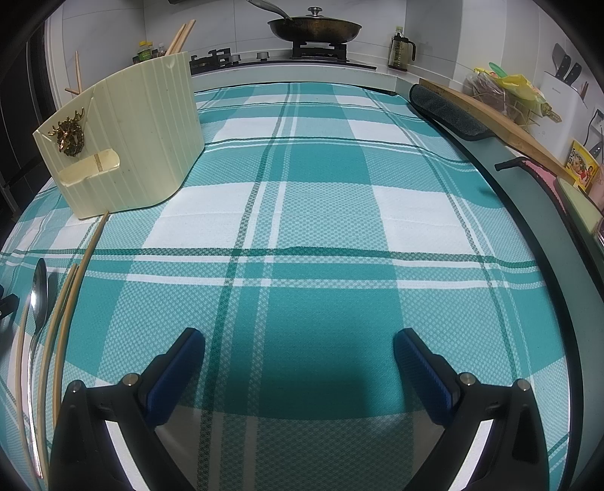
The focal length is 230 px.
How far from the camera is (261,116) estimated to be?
294 millimetres

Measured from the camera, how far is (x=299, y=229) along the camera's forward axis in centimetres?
15.3

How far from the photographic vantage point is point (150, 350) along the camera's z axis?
0.102m

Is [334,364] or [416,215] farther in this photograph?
[416,215]

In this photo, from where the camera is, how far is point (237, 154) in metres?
0.217

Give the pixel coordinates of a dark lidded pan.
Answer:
[313,28]

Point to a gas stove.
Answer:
[264,56]

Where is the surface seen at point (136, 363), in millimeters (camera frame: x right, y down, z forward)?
(-89, 56, 96)

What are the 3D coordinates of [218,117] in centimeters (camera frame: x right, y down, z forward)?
(-12.7, -22.8, 30.2)

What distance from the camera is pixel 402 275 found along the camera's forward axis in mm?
130

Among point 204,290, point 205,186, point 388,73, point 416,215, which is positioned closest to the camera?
point 204,290

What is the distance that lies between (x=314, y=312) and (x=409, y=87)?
0.546 metres

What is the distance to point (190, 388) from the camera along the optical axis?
9.2 cm

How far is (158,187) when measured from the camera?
164 millimetres

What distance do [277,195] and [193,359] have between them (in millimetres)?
131

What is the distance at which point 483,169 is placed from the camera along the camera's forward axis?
0.210m

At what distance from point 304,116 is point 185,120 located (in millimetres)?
178

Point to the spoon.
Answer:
[38,298]

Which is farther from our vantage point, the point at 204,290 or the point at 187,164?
the point at 187,164

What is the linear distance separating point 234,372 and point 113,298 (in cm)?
10.0
